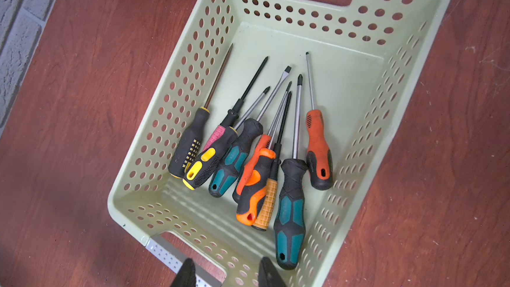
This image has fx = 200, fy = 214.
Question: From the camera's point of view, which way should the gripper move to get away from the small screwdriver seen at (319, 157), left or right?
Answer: left

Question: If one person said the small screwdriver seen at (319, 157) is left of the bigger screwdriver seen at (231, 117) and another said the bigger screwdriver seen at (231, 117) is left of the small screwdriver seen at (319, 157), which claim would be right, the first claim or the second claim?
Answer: the second claim

